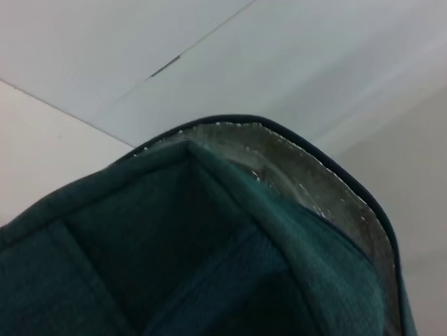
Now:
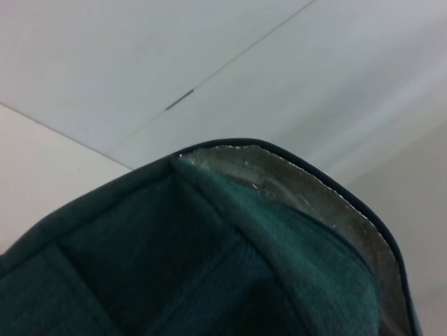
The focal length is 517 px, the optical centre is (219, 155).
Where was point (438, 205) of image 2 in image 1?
[426, 176]
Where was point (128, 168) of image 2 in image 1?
[114, 138]
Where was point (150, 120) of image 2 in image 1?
[134, 88]
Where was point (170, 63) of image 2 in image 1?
[155, 27]
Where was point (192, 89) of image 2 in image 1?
[179, 56]
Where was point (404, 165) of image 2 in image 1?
[394, 136]
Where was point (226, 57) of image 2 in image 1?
[214, 21]
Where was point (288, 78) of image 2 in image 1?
[278, 45]
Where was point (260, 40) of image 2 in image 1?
[250, 4]
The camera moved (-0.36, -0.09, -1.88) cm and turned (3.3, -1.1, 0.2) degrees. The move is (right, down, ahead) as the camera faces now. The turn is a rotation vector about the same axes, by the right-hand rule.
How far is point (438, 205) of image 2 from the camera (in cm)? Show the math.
Same point in image 1: (426, 176)
Lens distortion: small
With the camera's turn undone = (426, 176) rotated by (-3.3, 1.1, -0.2) degrees = (439, 205)
Parallax in x = 439 - 438 = 1 px, too small to triangulate
Depth by eye ~ 158.8 cm
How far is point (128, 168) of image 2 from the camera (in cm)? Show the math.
Same point in image 1: (114, 138)
Lens distortion: small
With the camera's turn undone = (114, 138) rotated by (-3.3, 1.1, -0.2) degrees = (124, 168)
Parallax in x = 124 - 128 = -4 px, too small to triangulate
Depth by eye ~ 75.0 cm
